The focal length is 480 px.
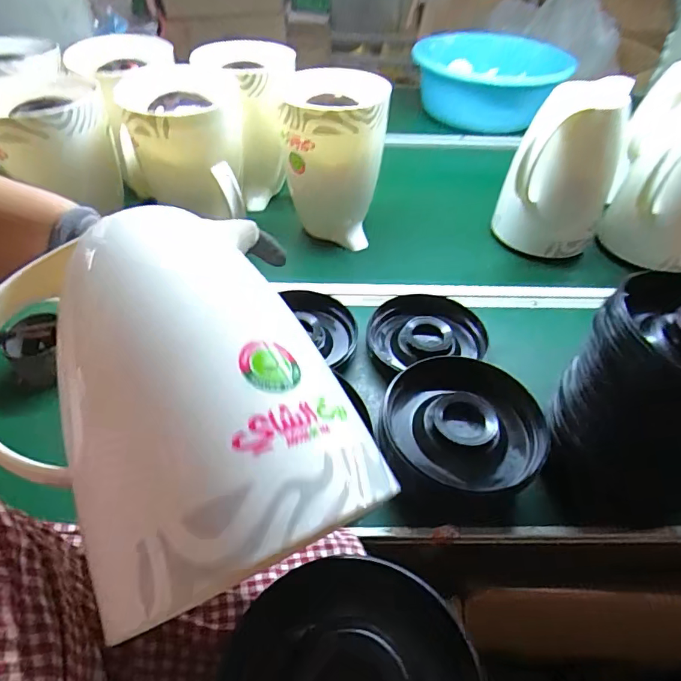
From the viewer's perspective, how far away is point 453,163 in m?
1.108

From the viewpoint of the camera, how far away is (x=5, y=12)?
97.6 cm

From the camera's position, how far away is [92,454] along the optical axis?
0.245 metres

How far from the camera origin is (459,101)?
1.097 m

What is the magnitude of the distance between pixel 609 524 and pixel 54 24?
4.118ft

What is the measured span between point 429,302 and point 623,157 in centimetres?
46.3

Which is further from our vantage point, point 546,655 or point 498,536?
point 546,655

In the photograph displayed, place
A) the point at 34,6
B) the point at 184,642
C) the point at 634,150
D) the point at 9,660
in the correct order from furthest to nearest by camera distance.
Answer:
the point at 34,6
the point at 634,150
the point at 184,642
the point at 9,660

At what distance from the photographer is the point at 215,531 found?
194 millimetres

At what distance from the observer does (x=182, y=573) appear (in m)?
0.191

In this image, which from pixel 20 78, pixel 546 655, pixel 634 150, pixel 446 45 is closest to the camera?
pixel 546 655

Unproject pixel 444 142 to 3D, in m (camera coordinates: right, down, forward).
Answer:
(0.241, -0.462, 1.114)

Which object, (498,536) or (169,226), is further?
(498,536)

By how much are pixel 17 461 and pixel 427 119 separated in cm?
114.6

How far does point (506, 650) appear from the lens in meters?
0.621

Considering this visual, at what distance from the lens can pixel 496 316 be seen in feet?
2.374

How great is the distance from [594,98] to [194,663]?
0.827 metres

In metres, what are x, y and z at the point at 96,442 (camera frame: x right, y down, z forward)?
(-0.126, 0.053, 0.247)

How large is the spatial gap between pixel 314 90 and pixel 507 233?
0.384m

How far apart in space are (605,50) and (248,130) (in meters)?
1.659

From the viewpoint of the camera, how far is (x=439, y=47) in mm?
1183

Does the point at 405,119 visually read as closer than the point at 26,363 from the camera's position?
No

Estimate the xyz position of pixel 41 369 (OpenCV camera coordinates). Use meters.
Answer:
(-0.339, 0.032, 0.542)
